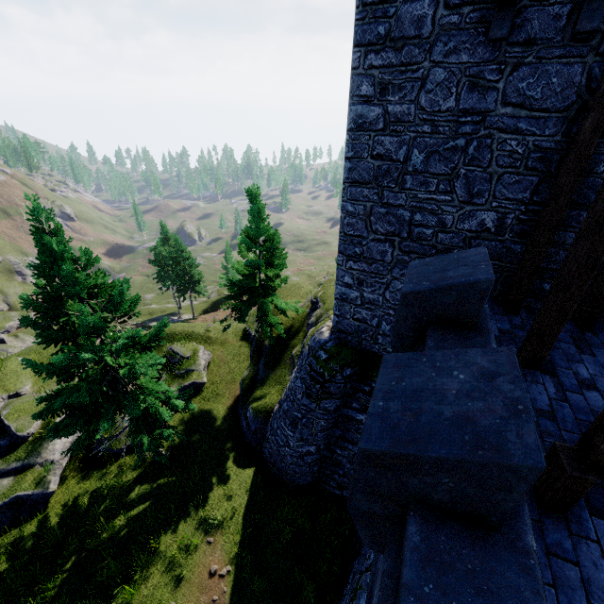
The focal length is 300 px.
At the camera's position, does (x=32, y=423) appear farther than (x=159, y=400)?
Yes

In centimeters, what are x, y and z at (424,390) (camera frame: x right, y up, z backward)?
(120, -87, -297)

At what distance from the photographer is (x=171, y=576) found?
1082 centimetres

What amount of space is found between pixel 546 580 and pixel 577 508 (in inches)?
42.0

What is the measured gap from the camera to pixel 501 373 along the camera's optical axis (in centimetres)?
280

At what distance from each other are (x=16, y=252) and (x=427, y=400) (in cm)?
9193

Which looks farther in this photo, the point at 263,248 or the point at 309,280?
the point at 309,280

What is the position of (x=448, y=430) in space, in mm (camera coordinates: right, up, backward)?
(1208, -1061, -2486)

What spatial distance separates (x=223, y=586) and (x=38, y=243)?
42.2 ft

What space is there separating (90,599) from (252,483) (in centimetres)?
638

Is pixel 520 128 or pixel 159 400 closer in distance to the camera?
pixel 520 128

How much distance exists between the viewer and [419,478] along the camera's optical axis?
2.56 m

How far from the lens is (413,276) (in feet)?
17.6

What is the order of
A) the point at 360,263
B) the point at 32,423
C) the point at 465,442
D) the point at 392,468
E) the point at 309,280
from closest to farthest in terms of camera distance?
the point at 465,442, the point at 392,468, the point at 360,263, the point at 32,423, the point at 309,280

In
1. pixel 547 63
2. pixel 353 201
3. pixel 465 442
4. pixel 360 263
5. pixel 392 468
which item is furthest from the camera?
pixel 360 263

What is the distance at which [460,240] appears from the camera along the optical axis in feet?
24.8

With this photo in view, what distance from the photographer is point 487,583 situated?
2256 mm

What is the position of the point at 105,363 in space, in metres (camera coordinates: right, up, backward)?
(-7.31, -2.30, -11.22)

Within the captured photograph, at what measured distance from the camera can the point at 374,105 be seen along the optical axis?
23.2 ft

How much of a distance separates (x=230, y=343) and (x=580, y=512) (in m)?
22.6

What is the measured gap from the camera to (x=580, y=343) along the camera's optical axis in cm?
634

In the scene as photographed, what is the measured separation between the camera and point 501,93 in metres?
5.98

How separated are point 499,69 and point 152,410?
14064mm
